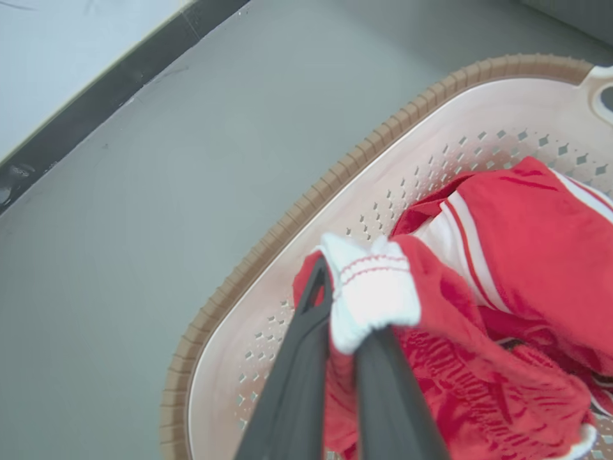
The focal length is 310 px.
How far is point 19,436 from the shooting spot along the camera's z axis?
34.9 cm

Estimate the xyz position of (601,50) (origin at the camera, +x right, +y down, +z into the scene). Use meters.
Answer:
(0.341, -0.211, 0.313)

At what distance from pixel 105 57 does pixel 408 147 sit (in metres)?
0.48

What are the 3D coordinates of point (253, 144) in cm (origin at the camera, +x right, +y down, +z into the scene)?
(-6.6, -10.7, 40.8)

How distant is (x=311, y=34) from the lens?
454 mm

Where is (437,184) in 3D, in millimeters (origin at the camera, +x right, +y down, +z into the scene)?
(102, -36, 233)

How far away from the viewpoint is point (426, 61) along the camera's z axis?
0.38 m

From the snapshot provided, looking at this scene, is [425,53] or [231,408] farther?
[425,53]

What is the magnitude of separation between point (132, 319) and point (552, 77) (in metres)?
0.43

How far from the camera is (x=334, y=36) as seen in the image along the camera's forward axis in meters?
0.44

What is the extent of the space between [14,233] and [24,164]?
3.93 inches

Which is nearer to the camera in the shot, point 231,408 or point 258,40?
point 231,408

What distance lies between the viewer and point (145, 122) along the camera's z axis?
47.8 centimetres

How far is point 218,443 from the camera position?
0.16 metres

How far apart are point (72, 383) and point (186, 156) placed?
0.29 metres

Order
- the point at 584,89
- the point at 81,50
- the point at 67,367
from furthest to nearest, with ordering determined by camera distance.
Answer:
the point at 81,50
the point at 67,367
the point at 584,89

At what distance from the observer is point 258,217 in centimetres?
36.7

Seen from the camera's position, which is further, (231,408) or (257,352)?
(257,352)

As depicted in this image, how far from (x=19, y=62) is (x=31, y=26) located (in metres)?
0.05

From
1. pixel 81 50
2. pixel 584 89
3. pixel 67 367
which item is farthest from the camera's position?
pixel 81 50

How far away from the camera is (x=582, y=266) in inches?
5.53

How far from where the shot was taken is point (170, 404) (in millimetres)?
149

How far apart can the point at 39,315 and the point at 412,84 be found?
0.54 meters
